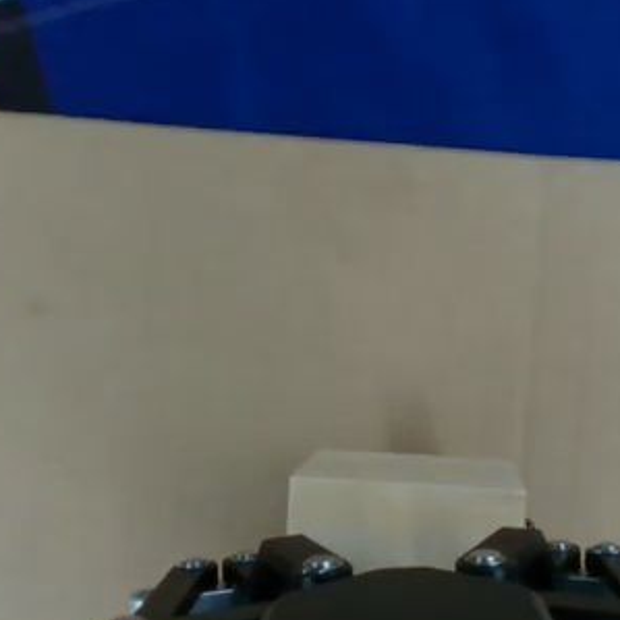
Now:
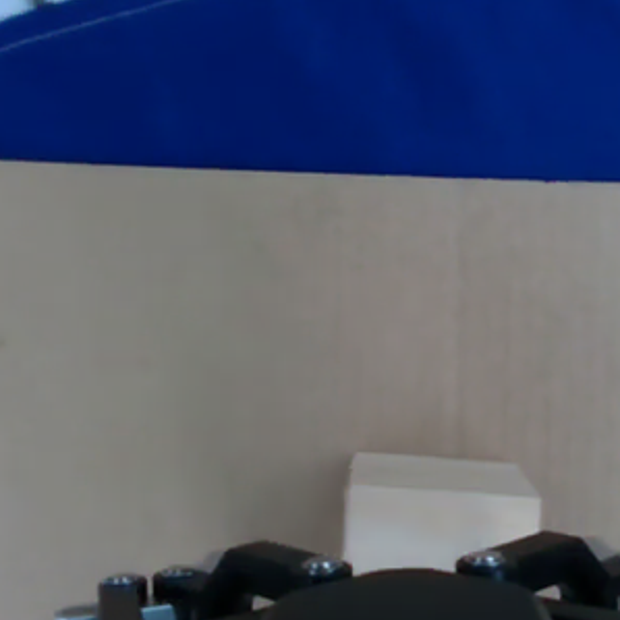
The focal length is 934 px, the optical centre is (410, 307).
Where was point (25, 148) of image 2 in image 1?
[94, 108]
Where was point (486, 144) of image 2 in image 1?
[574, 122]
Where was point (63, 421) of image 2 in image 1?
[119, 394]
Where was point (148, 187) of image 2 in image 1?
[219, 153]
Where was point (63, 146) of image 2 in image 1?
[133, 107]
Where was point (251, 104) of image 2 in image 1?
[330, 72]
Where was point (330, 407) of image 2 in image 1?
[399, 391]
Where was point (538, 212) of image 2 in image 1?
out of view
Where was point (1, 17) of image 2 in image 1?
out of view
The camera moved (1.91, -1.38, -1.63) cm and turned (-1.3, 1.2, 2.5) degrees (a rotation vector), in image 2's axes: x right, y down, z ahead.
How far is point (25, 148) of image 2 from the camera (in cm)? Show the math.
Match in image 1: (94, 108)
Lens distortion: small
Corrected for the turn = (94, 108) rotated by (1.3, -1.2, -2.5) degrees = (61, 99)
Disparity in y = 99 − 148 = -49 px
Pixels from centre = 99 − 307 = -208 px
Depth = (focal length × move down − pixels from centre × move ahead) / disparity = (934 × (-1.38) − (-208) × (-1.63)) / (-49) = (-1288.92 − 339.04) / (-49) = -1627.96 / (-49) = 33.2 cm
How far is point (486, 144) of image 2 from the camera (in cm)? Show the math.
Match in image 1: (574, 122)
Lens distortion: small
Corrected for the turn = (574, 122) rotated by (1.3, -1.2, -2.5) degrees = (546, 94)
Disparity in x = 546 − 486 = 60 px
Pixels from centre = 546 − 410 = 136 px
Depth = (focal length × move right − pixels from centre × move ahead) / disparity = (934 × 1.91 − 136 × (-1.63)) / 60 = (1783.94 − (-221.68)) / 60 = 2005.62 / 60 = 33.4 cm
